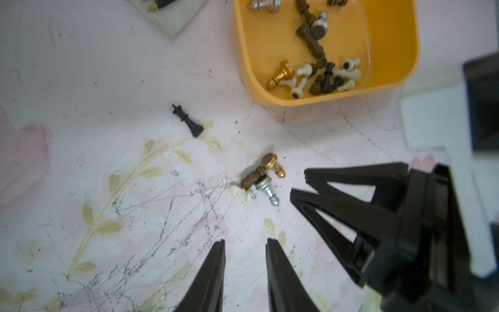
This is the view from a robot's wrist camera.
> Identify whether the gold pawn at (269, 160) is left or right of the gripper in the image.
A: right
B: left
A
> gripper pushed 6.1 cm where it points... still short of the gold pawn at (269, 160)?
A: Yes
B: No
A
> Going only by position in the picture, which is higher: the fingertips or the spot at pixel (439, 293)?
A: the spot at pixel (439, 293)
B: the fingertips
B
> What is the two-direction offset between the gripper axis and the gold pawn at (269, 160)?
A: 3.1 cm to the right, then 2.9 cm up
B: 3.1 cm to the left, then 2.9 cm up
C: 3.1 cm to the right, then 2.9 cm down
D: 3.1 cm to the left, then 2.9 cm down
C
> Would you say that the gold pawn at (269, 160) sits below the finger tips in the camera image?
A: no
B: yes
A
